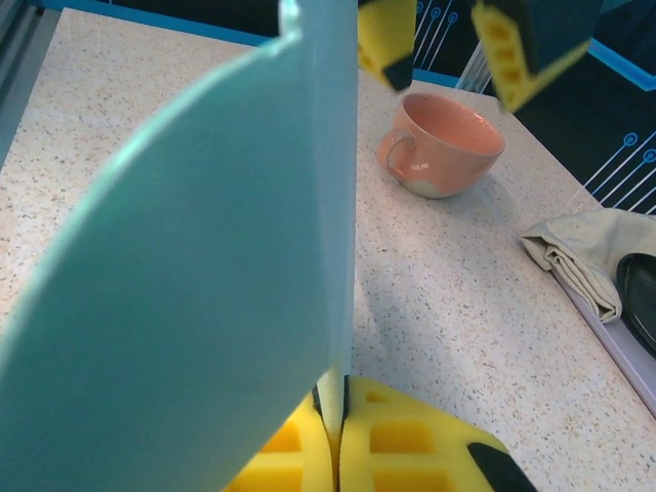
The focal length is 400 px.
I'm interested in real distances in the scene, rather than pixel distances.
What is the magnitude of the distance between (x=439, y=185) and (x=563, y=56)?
9.69 inches

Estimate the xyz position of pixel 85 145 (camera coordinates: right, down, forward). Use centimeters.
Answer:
(-20.6, -8.9, 33.6)

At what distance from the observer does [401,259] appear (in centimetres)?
36.2

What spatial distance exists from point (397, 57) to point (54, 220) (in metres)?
0.256

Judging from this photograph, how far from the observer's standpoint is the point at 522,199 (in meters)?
0.512

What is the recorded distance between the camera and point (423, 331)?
0.314 meters

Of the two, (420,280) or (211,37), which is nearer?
(420,280)

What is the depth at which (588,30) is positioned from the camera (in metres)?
0.168

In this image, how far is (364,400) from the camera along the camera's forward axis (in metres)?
0.078

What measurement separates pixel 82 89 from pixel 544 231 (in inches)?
19.06

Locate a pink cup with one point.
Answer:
[446,144]

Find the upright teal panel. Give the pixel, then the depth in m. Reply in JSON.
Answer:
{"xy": [206, 288], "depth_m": 0.052}

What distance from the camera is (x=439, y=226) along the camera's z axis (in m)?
0.417

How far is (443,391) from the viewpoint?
282mm

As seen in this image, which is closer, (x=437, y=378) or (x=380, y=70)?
(x=380, y=70)

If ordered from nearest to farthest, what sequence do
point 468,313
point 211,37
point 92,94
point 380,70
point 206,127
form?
1. point 206,127
2. point 380,70
3. point 468,313
4. point 92,94
5. point 211,37

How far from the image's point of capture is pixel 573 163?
0.622m

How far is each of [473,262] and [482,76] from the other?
0.540 meters

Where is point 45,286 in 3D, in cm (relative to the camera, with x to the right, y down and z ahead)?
(-2.9, 0.4, 4.1)
